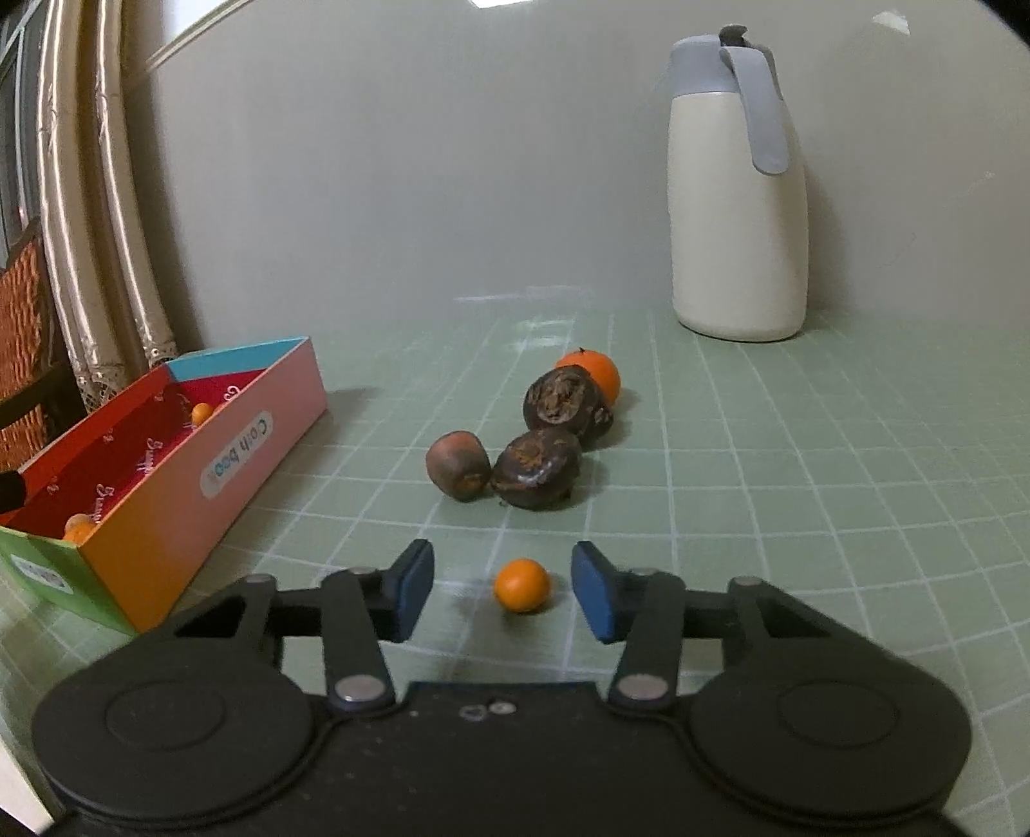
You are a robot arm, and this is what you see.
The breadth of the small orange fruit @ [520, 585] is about 19 millimeters.
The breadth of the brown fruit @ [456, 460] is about 28 millimeters.
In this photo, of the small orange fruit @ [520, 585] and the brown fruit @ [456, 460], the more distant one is the brown fruit.
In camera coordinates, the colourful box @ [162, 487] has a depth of 175 millimeters.
